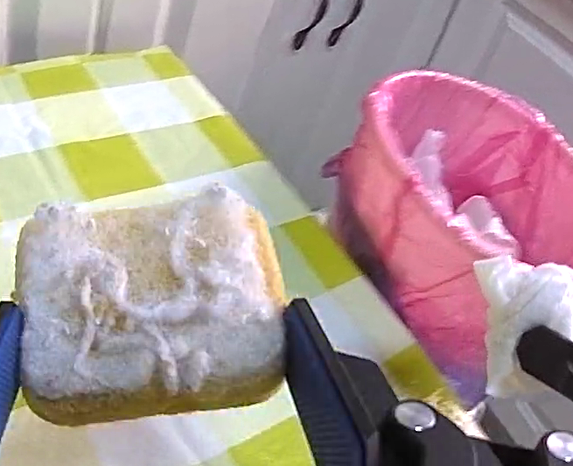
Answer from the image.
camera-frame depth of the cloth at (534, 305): 7.4 inches.
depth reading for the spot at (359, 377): 3.8 inches.
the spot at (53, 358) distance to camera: 4.2 inches.
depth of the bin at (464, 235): 12.1 inches.
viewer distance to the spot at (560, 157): 18.0 inches.
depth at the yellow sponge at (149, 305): 4.5 inches.
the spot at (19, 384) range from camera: 4.1 inches.
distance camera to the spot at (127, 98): 15.9 inches.
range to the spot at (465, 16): 31.3 inches.
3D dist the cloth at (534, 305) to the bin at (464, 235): 4.8 inches.
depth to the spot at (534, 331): 7.3 inches.
